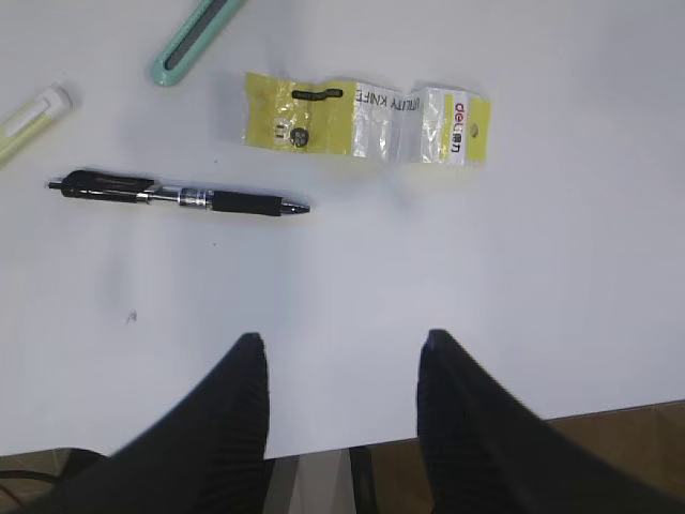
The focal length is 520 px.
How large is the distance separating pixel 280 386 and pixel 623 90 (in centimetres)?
25.4

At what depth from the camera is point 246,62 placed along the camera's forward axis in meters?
0.29

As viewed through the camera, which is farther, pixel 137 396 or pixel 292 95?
pixel 137 396

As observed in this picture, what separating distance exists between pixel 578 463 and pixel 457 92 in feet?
0.77

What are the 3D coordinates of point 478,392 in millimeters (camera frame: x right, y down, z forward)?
(23, 26, 89)

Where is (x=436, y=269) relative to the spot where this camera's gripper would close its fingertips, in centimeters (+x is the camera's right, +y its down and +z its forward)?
(5.4, -0.7, 18.0)

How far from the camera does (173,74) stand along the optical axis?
0.29 m

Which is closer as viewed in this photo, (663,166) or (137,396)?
(663,166)

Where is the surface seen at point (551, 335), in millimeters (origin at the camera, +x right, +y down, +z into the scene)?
(119, 56, 302)

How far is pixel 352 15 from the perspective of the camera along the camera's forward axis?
0.29m

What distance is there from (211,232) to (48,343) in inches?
4.61

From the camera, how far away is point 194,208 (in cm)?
29.4

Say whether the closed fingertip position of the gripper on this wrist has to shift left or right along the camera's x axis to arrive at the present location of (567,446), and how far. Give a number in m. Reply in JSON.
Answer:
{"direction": "right", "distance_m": 0.032}

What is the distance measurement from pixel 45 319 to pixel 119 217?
75 millimetres

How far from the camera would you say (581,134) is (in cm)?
29.1

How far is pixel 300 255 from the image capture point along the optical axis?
30.2cm

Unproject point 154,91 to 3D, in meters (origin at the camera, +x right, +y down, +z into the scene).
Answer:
(-0.106, -0.082, 0.296)

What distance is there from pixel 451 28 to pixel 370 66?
4.8 centimetres

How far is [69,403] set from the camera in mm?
315

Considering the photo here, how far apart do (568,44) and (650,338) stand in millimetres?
171

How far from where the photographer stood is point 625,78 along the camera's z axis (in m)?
0.29

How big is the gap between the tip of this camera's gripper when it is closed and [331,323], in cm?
18.6

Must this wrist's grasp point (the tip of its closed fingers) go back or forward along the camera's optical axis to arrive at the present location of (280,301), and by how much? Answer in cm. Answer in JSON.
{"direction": "forward", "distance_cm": 18.4}

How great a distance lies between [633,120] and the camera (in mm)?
289
